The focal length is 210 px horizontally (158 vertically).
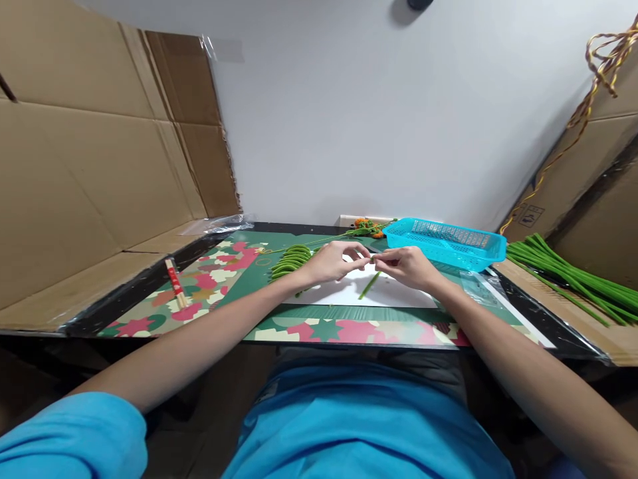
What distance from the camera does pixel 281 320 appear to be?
13.04 inches

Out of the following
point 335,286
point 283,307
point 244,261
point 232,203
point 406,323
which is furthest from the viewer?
point 232,203

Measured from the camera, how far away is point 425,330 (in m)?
0.301

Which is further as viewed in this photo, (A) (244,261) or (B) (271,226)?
(B) (271,226)

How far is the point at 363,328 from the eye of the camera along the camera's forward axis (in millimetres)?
310

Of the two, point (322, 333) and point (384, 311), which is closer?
point (322, 333)

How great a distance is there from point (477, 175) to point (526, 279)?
0.423 m

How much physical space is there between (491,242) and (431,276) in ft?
1.180

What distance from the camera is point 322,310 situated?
34.7cm

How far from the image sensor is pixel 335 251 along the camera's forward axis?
352 mm

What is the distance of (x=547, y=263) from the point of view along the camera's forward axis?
43.6cm

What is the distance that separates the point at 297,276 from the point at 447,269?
0.358 m

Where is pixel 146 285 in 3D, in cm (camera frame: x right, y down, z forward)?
(-29.9, 10.7, 42.3)

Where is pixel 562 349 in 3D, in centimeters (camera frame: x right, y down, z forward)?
(35.5, 21.3, 26.6)

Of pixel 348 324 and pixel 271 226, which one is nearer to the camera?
pixel 348 324

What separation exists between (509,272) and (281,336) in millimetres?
515

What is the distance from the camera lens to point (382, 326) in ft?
1.026

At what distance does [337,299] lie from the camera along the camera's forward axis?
0.372m

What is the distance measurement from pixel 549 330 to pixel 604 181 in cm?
43.3

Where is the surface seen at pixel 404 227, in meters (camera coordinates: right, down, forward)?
(0.280, -0.053, 0.660)

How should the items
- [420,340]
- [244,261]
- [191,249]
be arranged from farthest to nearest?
[191,249] → [244,261] → [420,340]

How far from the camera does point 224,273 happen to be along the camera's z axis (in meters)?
0.452

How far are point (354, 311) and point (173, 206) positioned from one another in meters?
0.628
